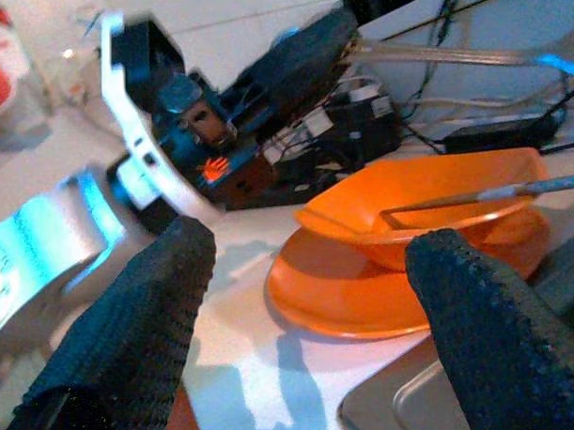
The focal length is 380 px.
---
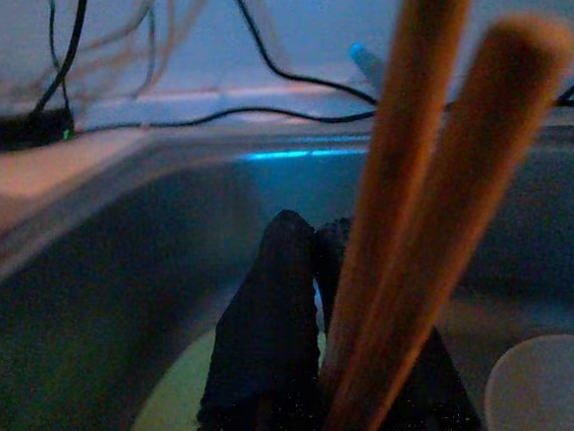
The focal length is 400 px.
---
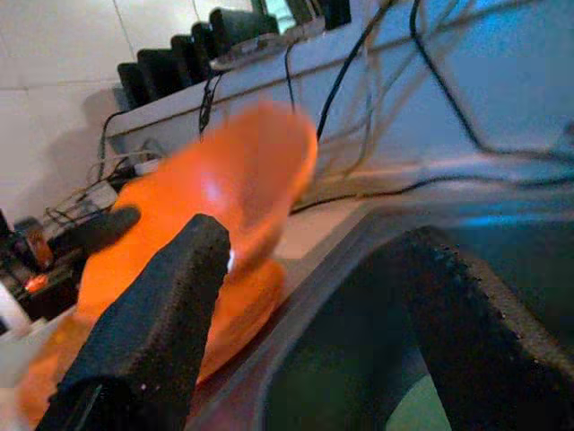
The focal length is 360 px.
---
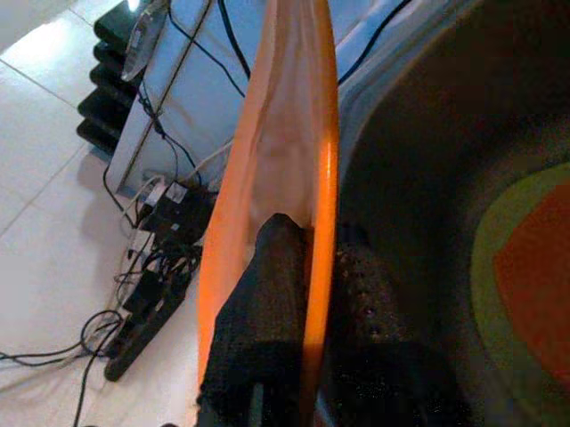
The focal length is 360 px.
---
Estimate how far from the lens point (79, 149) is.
0.880 m
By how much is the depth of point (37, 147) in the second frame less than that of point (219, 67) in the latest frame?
0.081 m
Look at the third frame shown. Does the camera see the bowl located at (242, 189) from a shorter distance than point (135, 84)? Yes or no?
yes
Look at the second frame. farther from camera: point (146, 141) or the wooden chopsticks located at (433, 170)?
point (146, 141)
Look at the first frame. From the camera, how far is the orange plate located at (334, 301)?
0.301 m
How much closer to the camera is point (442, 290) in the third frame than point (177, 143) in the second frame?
0.324 m
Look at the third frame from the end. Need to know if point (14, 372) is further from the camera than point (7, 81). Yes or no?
no
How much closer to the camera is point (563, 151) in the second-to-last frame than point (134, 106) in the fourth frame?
0.226 m
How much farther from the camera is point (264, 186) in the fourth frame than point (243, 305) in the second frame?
0.088 m
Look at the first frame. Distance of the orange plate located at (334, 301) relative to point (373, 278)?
0.042 m
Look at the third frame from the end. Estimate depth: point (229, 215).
0.381 m
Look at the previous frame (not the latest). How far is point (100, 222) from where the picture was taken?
0.291 m
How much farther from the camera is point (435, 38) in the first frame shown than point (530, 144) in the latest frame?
0.235 m
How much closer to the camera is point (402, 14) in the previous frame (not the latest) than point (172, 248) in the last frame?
0.300 m
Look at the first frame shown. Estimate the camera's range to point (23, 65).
0.631 m
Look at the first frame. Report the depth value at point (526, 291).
0.068 m
